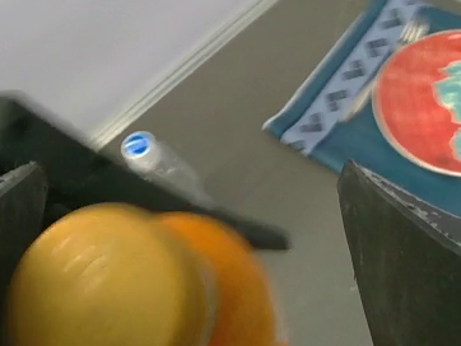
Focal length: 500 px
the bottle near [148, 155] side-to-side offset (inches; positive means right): -2.0
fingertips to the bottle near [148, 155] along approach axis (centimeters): 20.4
